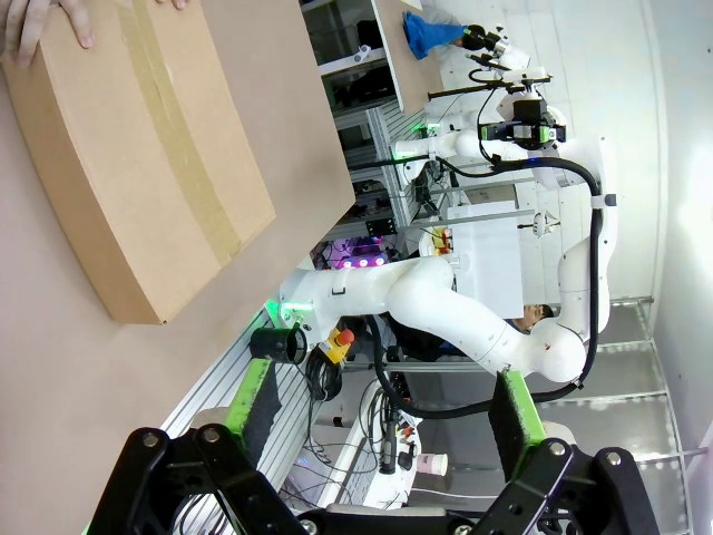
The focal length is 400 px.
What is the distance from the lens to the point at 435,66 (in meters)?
2.265

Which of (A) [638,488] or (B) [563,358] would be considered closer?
(A) [638,488]

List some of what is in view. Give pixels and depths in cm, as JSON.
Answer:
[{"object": "box", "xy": [134, 157], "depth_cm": 35.2}]

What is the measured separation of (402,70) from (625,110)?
2453mm

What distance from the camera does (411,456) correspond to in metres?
1.372

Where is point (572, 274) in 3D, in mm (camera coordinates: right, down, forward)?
(412, 2, 700)

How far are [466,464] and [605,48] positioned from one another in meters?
3.493

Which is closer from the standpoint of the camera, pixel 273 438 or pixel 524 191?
pixel 273 438

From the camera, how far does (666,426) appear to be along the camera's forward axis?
2158 mm

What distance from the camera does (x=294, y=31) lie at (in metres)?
0.822

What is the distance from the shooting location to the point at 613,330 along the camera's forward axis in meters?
3.166

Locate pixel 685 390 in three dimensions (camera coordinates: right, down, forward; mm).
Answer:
(2464, 878, 2215)

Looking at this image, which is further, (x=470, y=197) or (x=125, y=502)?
(x=470, y=197)

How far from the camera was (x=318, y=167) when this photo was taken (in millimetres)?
881

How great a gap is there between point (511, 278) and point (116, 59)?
184.8 cm

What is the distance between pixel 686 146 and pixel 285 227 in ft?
10.803

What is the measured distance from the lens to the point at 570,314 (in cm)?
70.3

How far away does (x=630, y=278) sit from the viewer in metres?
3.328
